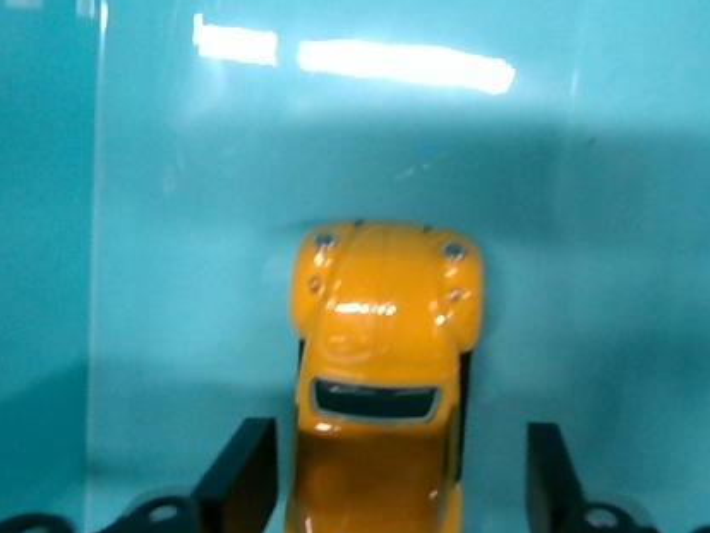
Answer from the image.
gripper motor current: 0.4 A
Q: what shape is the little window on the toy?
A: it's a wide, short shape with rounded corners.
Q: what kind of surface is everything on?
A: a shiny, light blue surface
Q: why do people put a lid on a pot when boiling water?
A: the lid keeps heat in, so the water boils faster.
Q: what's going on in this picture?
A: a yellow-orange toy car sits on a shiny blue surface, with two black gripper fingers at the bottom edge of the view.
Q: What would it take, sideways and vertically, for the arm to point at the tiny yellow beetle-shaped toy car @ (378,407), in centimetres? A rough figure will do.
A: left: 0 / up: 2
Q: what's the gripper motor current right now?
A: the gripper motor current is 0.4 A.
